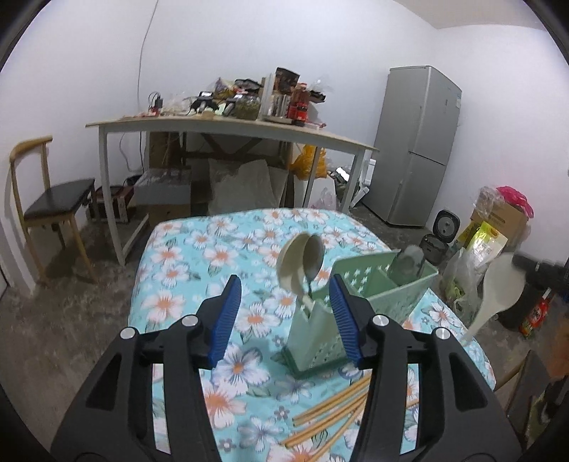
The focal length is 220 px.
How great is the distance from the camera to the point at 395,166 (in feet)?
6.042

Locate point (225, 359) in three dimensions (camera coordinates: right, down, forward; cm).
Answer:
(-7.5, 16.4, 22.6)

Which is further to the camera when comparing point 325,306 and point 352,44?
point 352,44

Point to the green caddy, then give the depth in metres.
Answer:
[389, 305], 0.203 metres

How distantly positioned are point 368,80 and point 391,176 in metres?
1.070

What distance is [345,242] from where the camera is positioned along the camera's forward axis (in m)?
0.523

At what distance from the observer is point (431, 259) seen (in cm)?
147.2

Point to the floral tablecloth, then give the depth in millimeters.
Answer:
(199, 255), 388 millimeters

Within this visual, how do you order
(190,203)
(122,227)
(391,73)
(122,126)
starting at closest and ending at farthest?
(122,126)
(190,203)
(122,227)
(391,73)

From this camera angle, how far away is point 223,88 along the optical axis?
1350 mm

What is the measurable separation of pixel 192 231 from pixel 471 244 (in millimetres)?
1787

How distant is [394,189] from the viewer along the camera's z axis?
186.6 centimetres

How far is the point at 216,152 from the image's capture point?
1591 millimetres

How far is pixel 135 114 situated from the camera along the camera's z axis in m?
1.555

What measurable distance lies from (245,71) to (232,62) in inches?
6.19

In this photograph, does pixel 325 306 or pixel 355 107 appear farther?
pixel 355 107

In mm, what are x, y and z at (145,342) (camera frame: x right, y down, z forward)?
(-54, 45, 62)

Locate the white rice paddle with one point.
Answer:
[498,291]

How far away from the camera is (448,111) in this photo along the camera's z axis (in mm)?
1445

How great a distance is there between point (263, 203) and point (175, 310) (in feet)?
3.850
